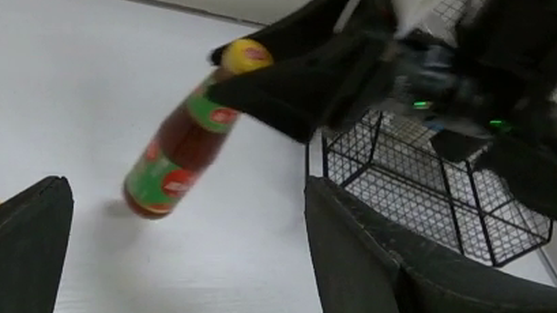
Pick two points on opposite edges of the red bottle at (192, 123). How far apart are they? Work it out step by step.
Actual span ≈ 4.8 cm
Edge pixels: (174, 108), (221, 147)
Apparent span = √((221 - 174)² + (147 - 108)²) = 61 px
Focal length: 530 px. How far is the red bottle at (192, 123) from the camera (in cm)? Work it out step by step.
Depth = focal length × actual span / apparent span = 530 × 4.8 / 61 = 41.7 cm
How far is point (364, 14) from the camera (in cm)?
33.1
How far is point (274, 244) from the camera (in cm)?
57.0
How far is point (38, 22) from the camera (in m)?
0.607
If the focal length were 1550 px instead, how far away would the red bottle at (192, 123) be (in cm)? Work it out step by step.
Depth = focal length × actual span / apparent span = 1550 × 4.8 / 61 = 122.0 cm
